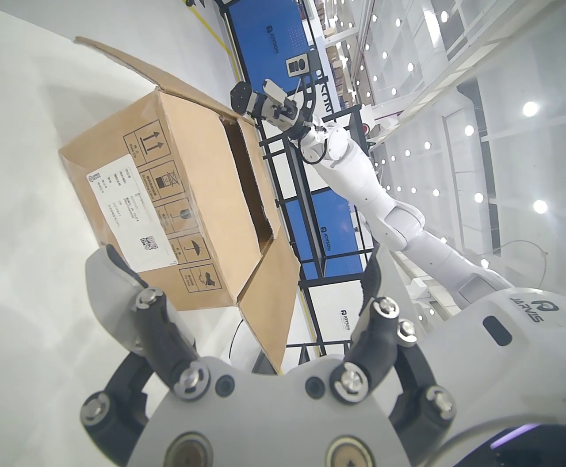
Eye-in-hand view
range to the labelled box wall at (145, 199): 22.0 centimeters.
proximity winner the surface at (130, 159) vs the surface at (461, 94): The surface at (130, 159).
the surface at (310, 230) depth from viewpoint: 111.0 centimeters.
